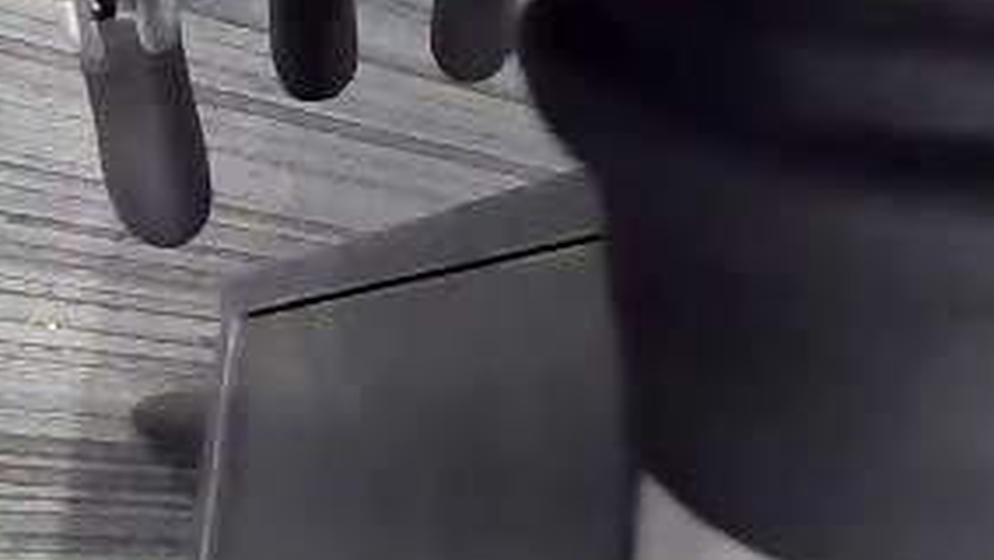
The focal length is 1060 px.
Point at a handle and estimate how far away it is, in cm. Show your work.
Pixel: (141, 89)
Edges: (101, 144), (197, 125)
Span in pixels = sqrt((197 - 101)**2 + (144 - 125)**2) = 98 px
Real span ~ 1.4 cm
Depth = focal length * real span / span in pixels = 1060 * 1.4 / 98 = 15.1 cm
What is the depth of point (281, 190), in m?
0.68
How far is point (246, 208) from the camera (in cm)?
66.5
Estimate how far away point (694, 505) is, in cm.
6.4
